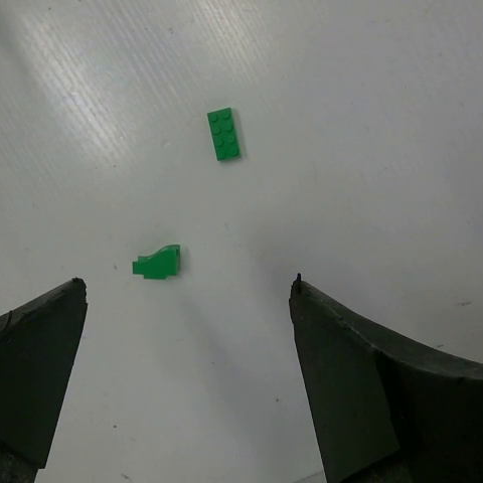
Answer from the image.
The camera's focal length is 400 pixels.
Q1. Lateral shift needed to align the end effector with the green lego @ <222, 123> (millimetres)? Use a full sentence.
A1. The off-center distance of the green lego @ <222, 123> from the gripper centerline is 19 mm to the right.

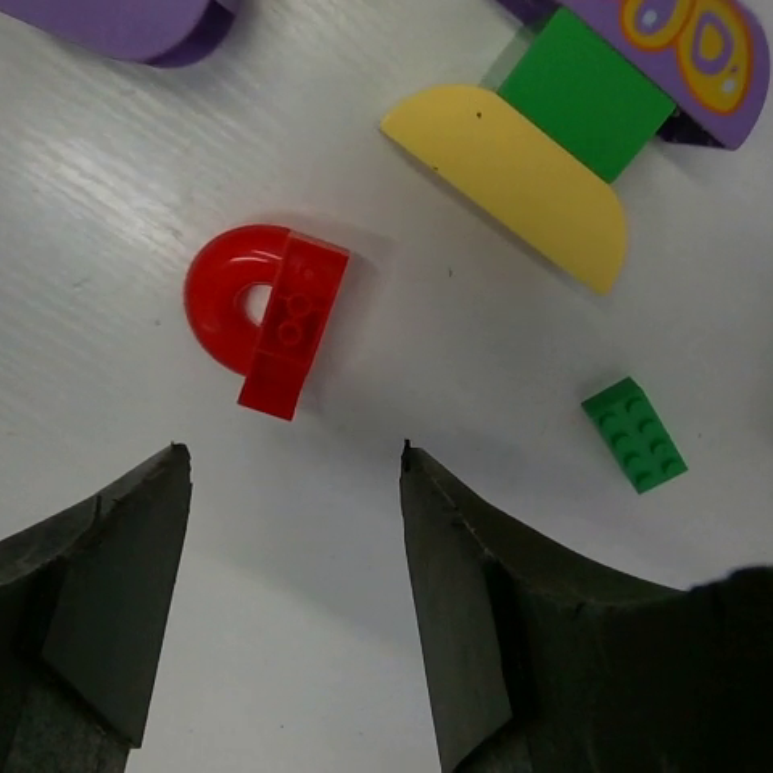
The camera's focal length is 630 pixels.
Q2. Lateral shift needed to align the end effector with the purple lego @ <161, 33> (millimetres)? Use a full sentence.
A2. The off-center distance of the purple lego @ <161, 33> from the gripper centerline is 26 mm to the left.

